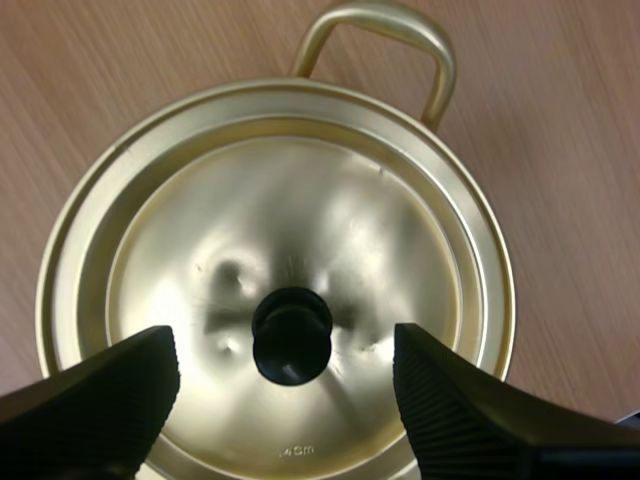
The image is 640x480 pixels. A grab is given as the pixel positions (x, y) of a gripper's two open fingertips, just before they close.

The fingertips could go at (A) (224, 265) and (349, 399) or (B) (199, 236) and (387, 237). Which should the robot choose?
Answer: A

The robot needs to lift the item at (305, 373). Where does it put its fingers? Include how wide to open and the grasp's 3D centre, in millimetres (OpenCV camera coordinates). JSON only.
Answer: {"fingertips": [[222, 317], [359, 340]], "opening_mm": 50, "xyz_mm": [-13, 33, 141]}

